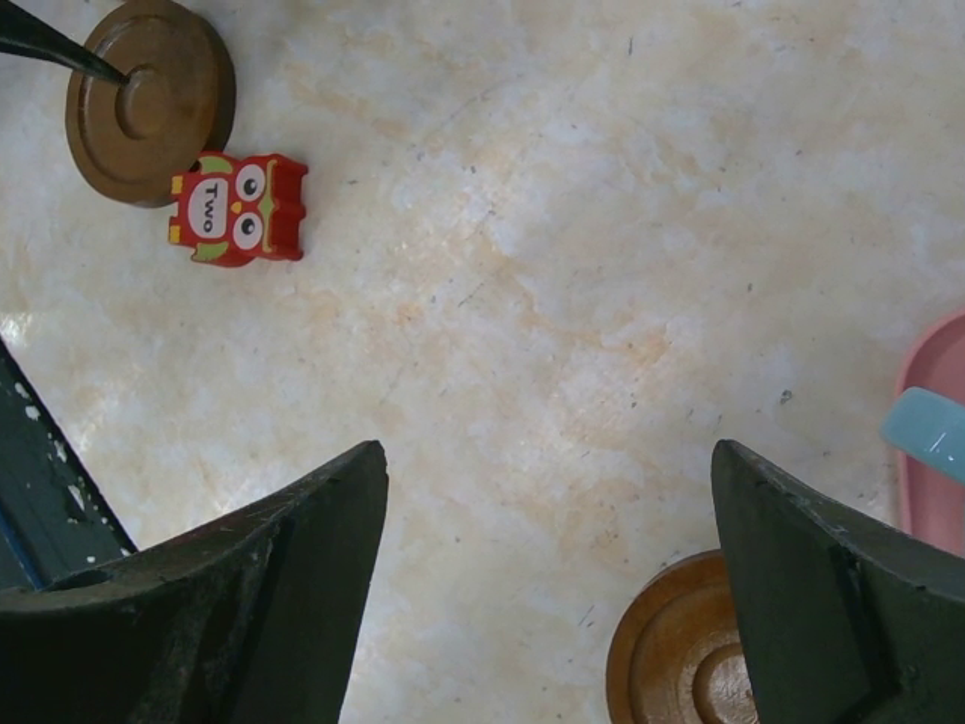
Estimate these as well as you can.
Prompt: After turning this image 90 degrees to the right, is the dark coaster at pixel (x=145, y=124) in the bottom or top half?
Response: top

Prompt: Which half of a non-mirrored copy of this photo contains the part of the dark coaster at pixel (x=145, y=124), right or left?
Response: left

